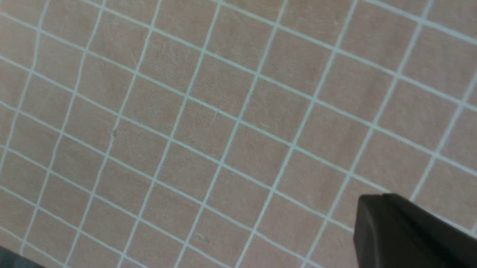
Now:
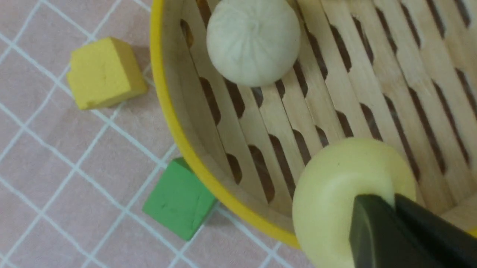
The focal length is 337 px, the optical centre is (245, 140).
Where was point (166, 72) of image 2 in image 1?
out of view
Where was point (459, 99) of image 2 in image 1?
out of view
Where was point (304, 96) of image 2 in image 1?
out of view
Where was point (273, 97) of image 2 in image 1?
out of view
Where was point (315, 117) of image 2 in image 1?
out of view
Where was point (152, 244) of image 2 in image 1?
out of view
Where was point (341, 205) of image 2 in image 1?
out of view
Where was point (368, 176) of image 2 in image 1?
out of view
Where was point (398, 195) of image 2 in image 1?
on the gripper
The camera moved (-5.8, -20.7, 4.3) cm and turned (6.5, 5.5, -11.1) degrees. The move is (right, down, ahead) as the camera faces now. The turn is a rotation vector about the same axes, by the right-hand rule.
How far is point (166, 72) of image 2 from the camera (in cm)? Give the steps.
Match in image 1: out of view, so can't triangulate
Estimated depth ~ 18.8 cm
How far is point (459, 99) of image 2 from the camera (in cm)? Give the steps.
Match in image 1: out of view, so can't triangulate
Estimated depth ~ 19.2 cm
